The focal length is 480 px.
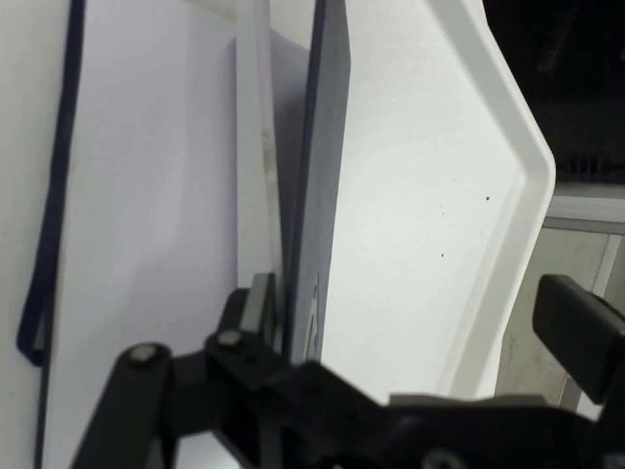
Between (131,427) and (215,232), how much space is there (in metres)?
0.15

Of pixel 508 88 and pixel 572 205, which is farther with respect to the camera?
pixel 572 205

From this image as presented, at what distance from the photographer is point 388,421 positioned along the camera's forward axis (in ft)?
0.27

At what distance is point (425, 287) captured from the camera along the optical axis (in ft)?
1.26

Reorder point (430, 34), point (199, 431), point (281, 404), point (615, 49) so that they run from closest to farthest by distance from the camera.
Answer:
point (281, 404), point (199, 431), point (430, 34), point (615, 49)

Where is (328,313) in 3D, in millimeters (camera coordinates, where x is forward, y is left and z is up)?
(311, -10, -52)

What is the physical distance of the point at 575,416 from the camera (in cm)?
9.5

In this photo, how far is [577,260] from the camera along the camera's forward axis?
2.46 m

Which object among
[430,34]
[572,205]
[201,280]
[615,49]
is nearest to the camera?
[201,280]

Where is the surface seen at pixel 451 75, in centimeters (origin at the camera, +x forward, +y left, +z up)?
(37.7, -11.0, 12.5)

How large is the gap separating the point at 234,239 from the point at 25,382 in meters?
0.11

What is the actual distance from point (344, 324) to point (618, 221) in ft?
4.39

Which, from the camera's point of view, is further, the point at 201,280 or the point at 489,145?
the point at 489,145

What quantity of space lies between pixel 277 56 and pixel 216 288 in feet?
0.41

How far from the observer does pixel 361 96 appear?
0.31 m

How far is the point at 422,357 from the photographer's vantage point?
0.39m

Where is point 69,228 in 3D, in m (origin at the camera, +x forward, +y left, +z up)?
(0.191, 0.097, 0.002)

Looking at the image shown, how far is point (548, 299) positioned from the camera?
154 millimetres

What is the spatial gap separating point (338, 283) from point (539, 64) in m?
1.33

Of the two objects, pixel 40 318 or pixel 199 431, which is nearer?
pixel 199 431

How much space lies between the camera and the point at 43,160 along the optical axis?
0.19m

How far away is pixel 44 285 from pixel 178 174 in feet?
0.23

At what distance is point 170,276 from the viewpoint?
21.7 centimetres
